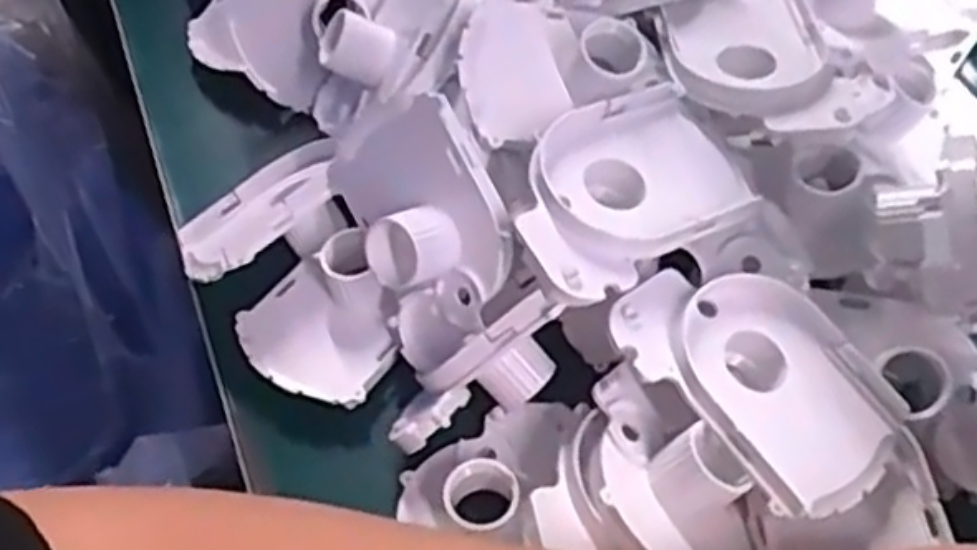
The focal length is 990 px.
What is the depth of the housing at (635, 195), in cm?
36.9
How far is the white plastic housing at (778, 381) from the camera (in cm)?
34.6
